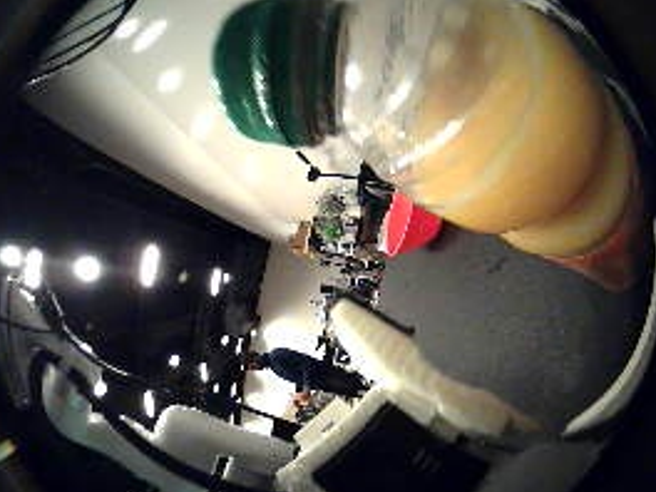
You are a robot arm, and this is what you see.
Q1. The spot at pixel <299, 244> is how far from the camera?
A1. 110.9 inches

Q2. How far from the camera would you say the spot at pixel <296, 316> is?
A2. 237.2 inches

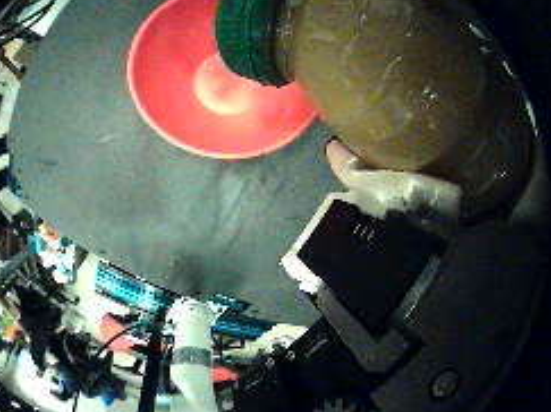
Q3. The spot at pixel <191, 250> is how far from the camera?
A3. 10.0 inches

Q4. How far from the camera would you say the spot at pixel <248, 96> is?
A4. 7.4 inches

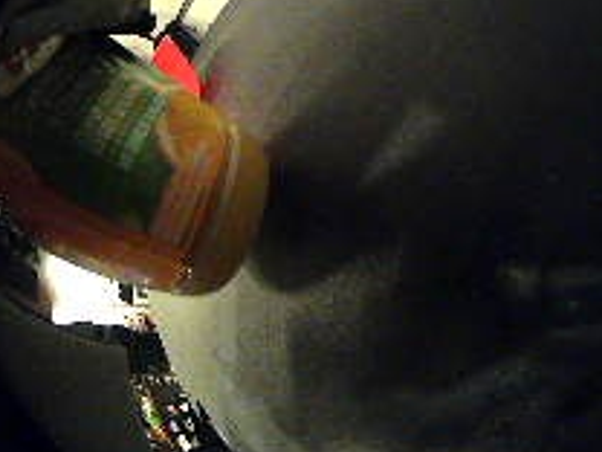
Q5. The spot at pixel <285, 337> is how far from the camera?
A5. 3.7 inches

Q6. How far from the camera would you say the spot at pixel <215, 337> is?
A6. 5.8 inches

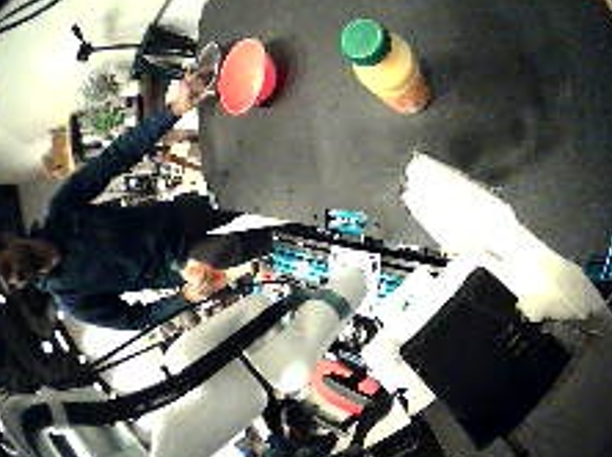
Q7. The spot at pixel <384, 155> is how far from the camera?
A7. 13.7 inches

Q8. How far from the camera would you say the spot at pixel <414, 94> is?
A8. 8.5 inches

